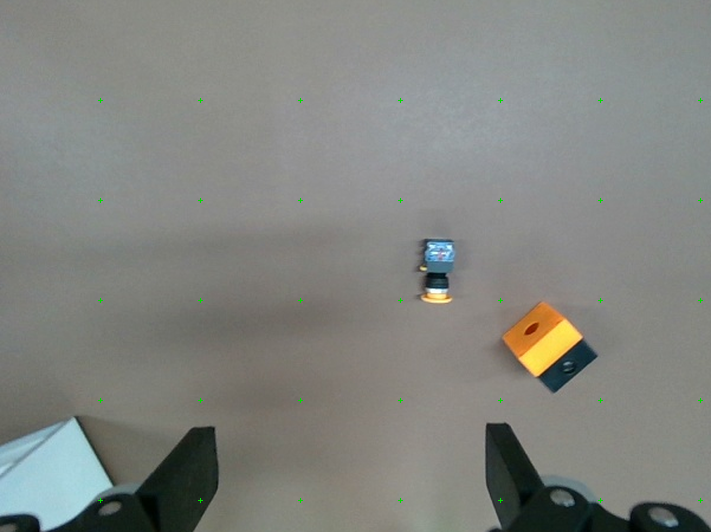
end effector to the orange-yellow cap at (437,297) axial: 40 centimeters
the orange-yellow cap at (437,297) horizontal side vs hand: right
